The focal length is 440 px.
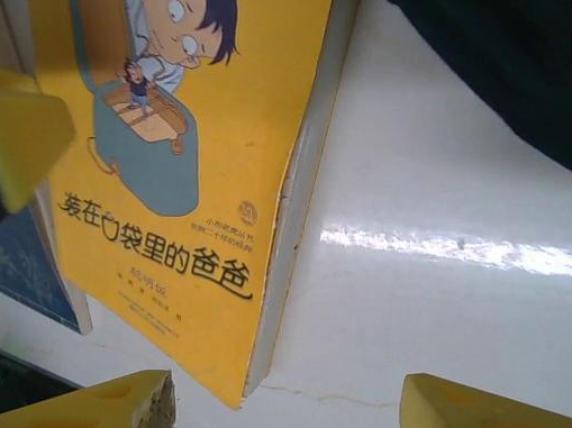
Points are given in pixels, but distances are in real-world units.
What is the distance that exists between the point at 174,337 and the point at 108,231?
63 mm

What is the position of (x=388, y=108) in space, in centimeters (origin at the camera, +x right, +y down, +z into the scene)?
(3.2, -3.3, 14.1)

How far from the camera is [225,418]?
0.257m

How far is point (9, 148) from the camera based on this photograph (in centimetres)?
12.3

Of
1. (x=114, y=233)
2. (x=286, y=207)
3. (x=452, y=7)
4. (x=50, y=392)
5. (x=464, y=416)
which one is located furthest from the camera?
(x=50, y=392)

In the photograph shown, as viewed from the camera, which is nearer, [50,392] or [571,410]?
[571,410]

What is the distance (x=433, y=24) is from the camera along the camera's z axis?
0.120m

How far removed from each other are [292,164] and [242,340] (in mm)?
86

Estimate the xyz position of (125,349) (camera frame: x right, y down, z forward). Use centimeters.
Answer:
(-10.6, 8.9, 28.4)

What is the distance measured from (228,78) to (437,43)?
0.219 ft

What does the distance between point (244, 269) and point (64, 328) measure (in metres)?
0.213

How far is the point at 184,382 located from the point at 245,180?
6.36 inches

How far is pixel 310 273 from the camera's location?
182 millimetres

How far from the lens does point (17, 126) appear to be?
12.6cm

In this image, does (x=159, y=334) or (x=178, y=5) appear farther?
(x=159, y=334)

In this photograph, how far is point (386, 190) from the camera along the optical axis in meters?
0.152

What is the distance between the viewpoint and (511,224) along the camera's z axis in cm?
13.5

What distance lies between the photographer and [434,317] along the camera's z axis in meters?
0.160

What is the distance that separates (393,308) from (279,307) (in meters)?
0.050

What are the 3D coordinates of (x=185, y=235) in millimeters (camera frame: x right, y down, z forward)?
(-43, 9, 188)

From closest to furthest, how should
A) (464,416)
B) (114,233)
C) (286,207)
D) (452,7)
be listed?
(464,416) < (452,7) < (286,207) < (114,233)

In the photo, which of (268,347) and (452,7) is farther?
(268,347)

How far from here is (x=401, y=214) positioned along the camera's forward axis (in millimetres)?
152
